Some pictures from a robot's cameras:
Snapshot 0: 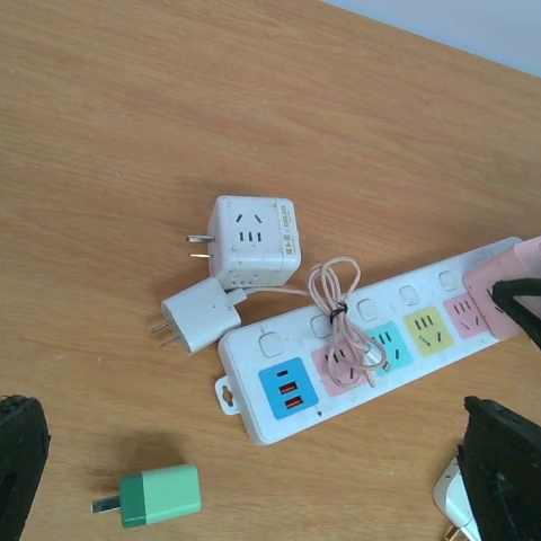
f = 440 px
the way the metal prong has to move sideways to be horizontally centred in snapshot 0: right.
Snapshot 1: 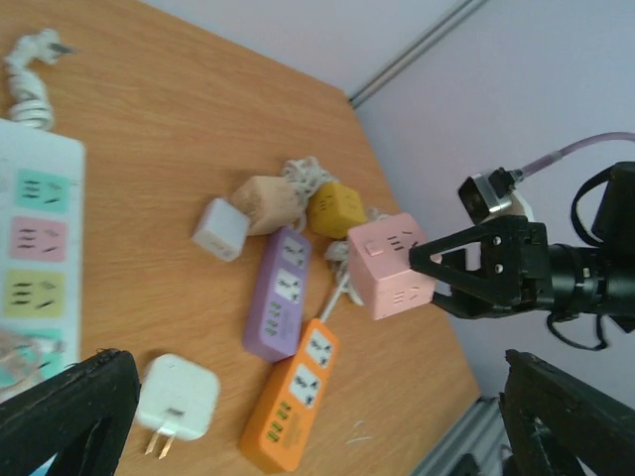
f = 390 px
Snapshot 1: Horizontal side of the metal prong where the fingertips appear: right
